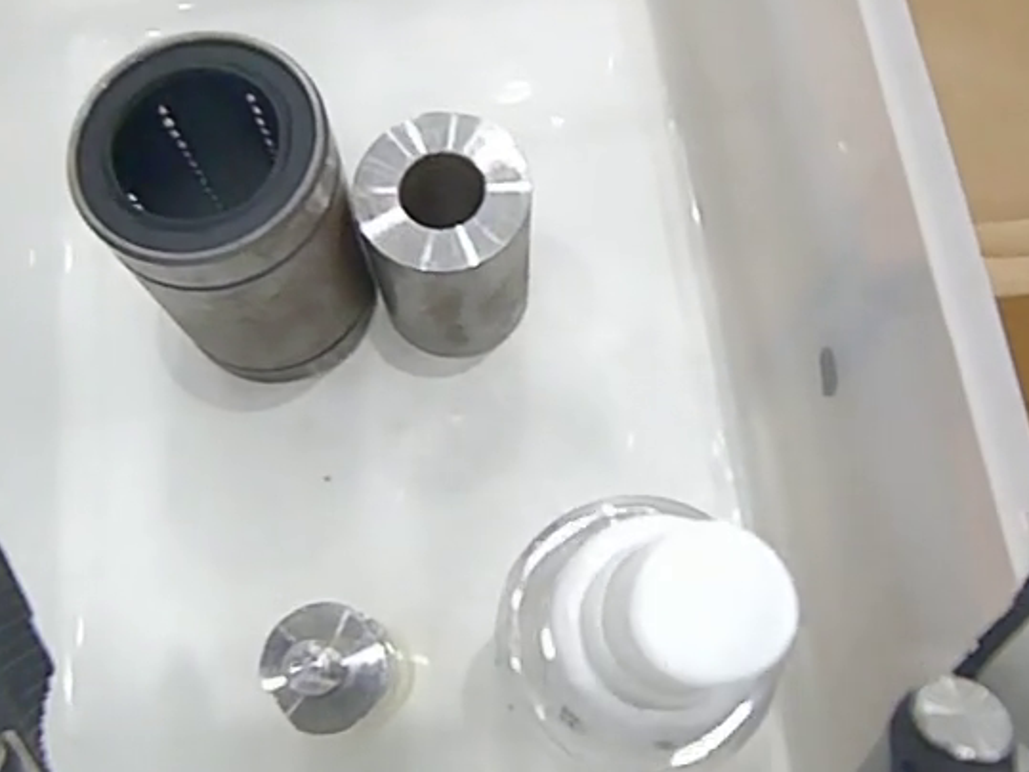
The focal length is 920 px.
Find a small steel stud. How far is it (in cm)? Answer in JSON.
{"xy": [327, 664], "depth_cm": 17.2}
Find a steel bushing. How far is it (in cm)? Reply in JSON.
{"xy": [443, 228], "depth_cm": 20.9}
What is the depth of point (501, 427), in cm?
23.5
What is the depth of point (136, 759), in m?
0.217
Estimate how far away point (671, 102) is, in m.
0.255
